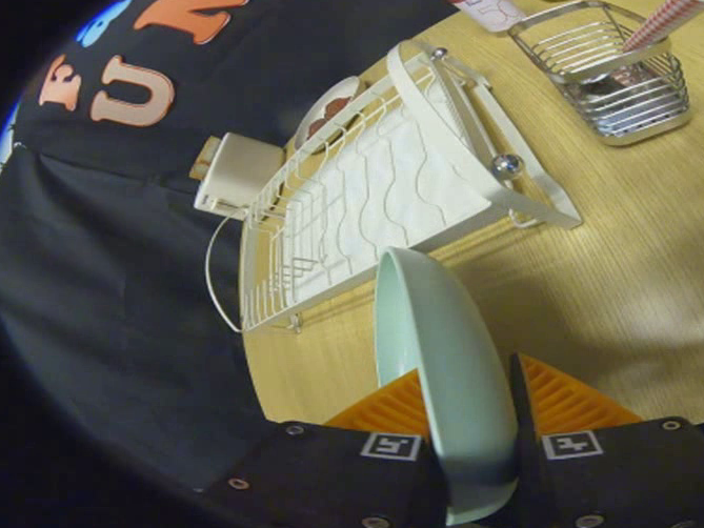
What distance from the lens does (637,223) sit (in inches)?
6.22

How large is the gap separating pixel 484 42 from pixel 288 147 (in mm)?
545

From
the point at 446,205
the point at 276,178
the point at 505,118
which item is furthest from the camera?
the point at 276,178

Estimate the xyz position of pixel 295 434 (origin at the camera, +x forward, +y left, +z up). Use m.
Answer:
(0.088, 0.021, -0.055)

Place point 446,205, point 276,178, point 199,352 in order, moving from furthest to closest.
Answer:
point 199,352
point 276,178
point 446,205

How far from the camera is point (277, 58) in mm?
588

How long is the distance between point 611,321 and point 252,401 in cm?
116.6

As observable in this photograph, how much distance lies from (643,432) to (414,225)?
29.0cm

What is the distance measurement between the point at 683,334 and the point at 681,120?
16.4 centimetres

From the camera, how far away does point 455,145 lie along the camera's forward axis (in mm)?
147

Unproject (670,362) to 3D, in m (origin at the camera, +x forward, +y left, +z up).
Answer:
(0.126, -0.172, -0.072)

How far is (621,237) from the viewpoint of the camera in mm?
166

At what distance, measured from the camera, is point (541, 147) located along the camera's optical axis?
0.228 m

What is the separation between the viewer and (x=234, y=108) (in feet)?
2.353

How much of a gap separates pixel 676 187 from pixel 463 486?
0.719 ft

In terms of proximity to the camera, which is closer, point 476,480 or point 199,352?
point 476,480

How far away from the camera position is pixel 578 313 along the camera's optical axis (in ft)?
0.604

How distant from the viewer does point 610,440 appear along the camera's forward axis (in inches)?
2.24

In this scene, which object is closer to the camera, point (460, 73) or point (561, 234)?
point (561, 234)

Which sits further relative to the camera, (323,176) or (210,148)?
(210,148)

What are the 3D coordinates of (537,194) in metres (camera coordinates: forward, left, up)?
(0.221, -0.133, 0.059)

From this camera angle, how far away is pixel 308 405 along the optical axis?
446 millimetres

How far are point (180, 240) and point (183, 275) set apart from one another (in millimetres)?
123
